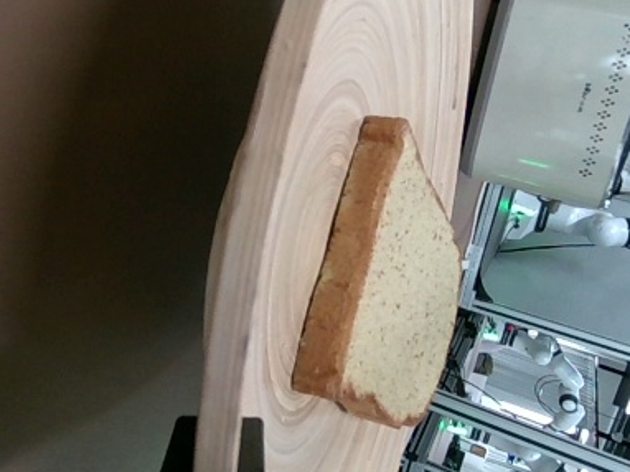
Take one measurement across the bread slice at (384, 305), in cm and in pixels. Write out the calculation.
True size: about 9.4 cm
Opposite edges: (354, 413), (424, 169)
Apparent size = sqrt((424 - 354)^2 + (413 - 169)^2) = 254 px
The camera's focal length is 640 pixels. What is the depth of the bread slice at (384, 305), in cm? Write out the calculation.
Depth = focal length * true size / apparent size = 640 * 9.4 / 254 = 23.7 cm
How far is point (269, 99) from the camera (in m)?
0.112
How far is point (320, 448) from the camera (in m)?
0.232
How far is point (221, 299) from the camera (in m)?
0.110
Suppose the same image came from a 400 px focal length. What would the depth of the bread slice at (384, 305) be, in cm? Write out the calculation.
Depth = focal length * true size / apparent size = 400 * 9.4 / 254 = 14.8 cm
